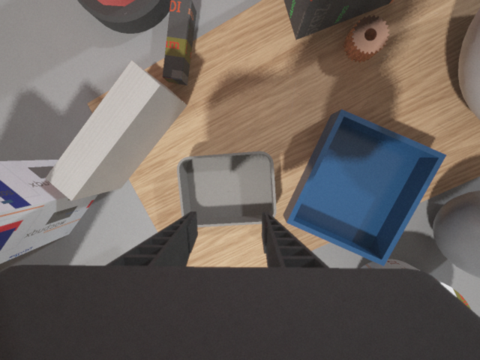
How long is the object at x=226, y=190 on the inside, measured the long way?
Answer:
79 mm
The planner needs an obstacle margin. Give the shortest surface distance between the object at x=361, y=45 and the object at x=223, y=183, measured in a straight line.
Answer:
107 mm
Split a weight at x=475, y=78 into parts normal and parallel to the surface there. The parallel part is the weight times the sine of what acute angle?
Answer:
74°
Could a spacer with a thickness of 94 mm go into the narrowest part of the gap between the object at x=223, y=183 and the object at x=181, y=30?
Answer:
Nope
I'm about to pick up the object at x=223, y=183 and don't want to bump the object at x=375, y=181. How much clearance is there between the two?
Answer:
11 mm
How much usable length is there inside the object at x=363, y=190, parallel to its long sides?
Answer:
93 mm
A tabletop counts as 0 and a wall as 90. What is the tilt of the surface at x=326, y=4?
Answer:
90°
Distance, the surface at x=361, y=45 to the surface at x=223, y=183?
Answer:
160 mm
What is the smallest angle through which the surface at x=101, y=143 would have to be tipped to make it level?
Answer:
0°
